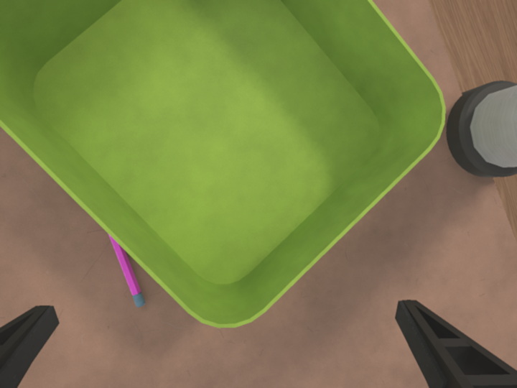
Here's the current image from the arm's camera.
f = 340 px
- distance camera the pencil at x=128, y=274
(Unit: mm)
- The depth is 282 millimetres.
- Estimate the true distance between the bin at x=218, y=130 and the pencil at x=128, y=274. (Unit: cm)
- Approximately 14.3 centimetres.
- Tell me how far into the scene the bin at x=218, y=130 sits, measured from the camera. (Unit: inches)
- Looks like 11.5 inches.
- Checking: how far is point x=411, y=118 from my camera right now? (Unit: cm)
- It's roughly 26.4 centimetres from the lens.
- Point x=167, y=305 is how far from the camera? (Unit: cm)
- Roughly 29.4 centimetres.
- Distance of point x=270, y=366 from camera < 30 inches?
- Yes
